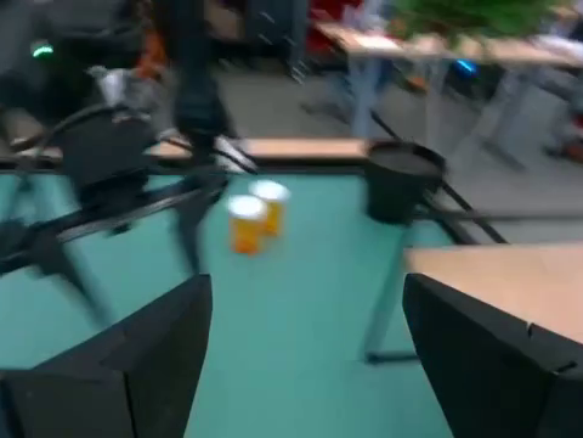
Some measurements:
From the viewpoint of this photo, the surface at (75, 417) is 44 mm away.
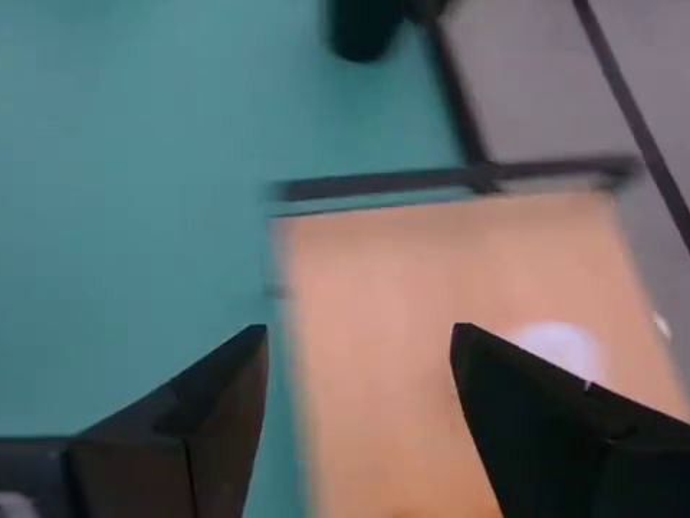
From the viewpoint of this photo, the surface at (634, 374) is 247 mm away.
